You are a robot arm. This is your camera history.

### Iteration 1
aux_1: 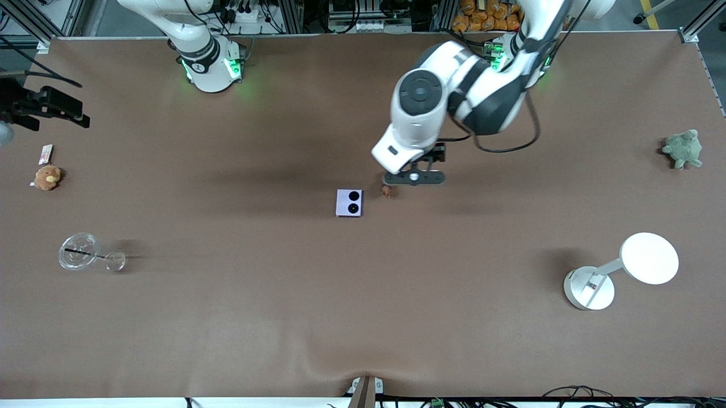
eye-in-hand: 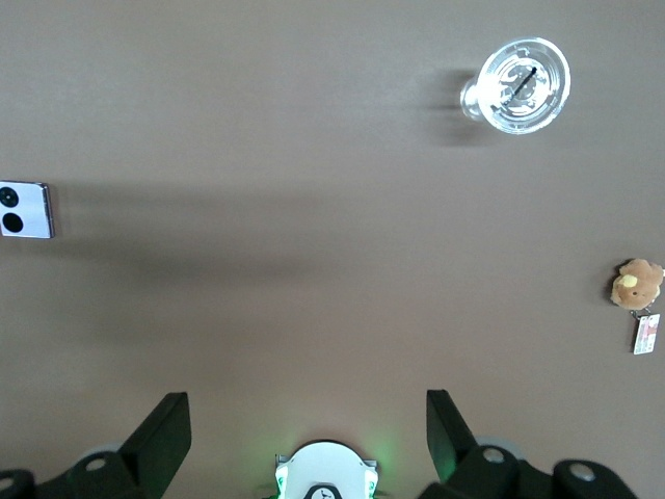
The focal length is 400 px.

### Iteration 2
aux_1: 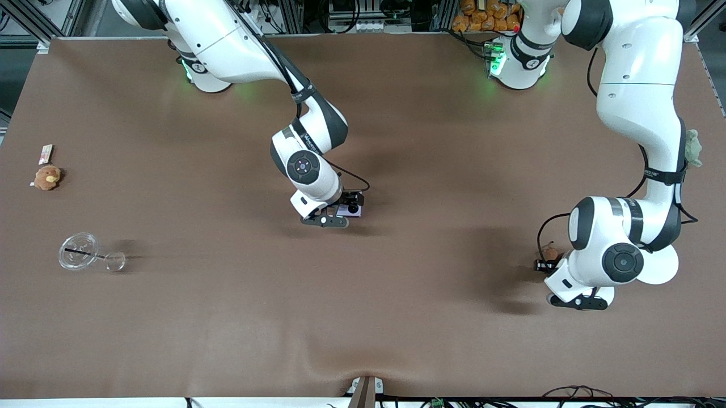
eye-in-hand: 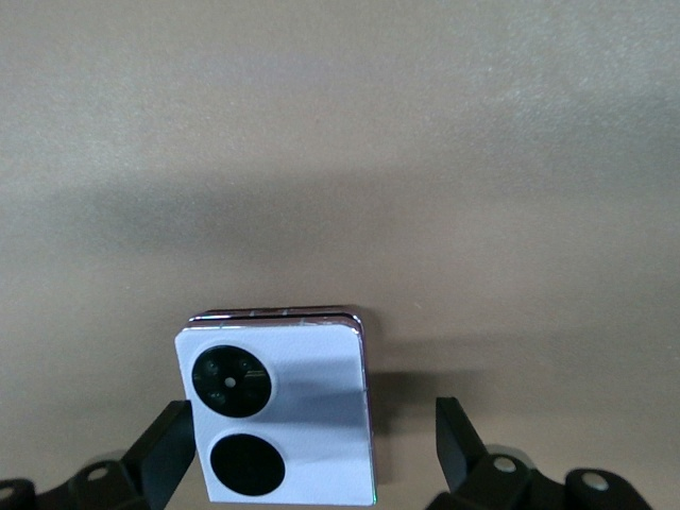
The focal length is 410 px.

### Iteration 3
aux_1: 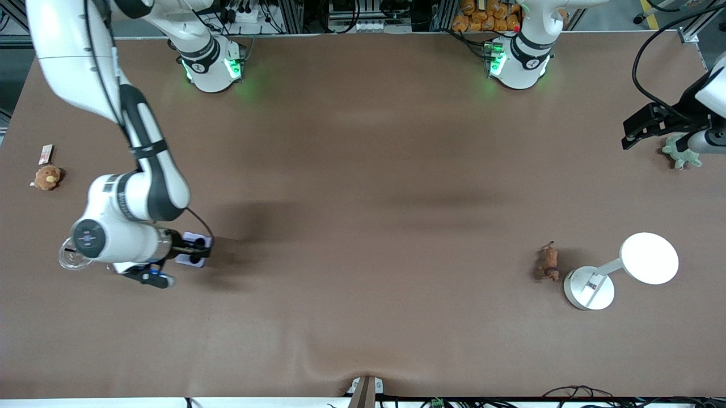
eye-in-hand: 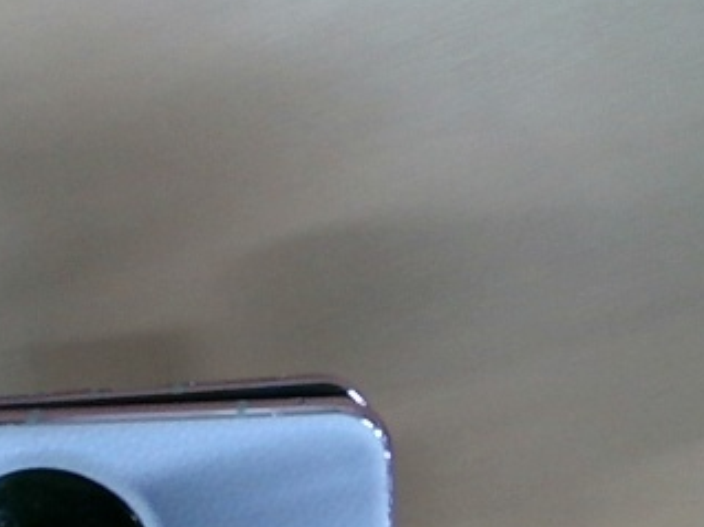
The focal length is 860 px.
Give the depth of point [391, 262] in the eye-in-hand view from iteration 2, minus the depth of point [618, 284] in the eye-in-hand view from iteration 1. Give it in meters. -0.454 meters
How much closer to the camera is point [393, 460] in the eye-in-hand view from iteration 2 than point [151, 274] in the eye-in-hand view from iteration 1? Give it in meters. 0.472 meters
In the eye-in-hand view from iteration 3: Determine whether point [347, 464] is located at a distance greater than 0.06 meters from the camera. Yes
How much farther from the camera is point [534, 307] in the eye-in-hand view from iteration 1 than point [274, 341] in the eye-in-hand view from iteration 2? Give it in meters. 0.491 meters
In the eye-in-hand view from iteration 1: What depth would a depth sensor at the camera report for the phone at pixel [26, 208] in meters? 0.610 meters
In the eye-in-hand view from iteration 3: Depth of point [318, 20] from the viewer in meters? 0.192 meters
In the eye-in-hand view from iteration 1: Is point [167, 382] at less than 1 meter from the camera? Yes
